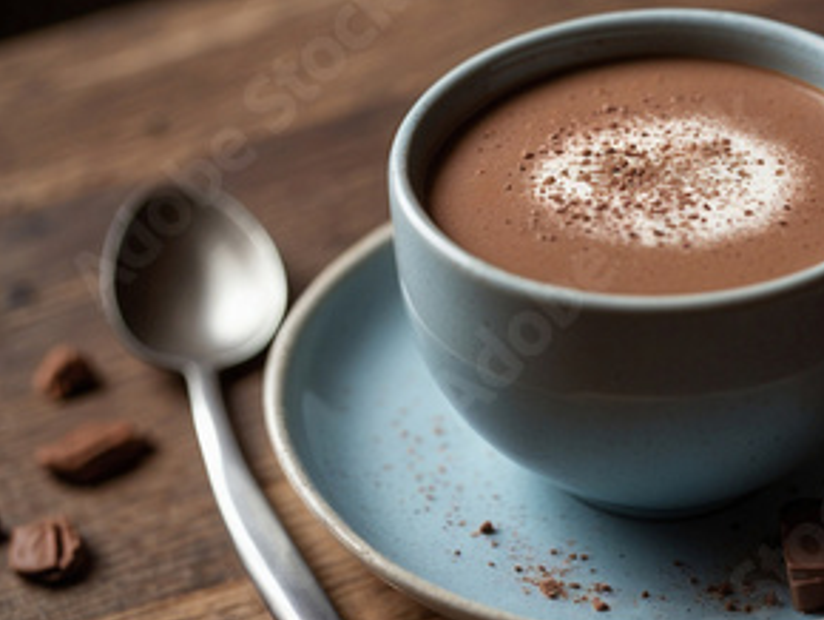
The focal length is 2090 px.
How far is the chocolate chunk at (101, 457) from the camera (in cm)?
43.0
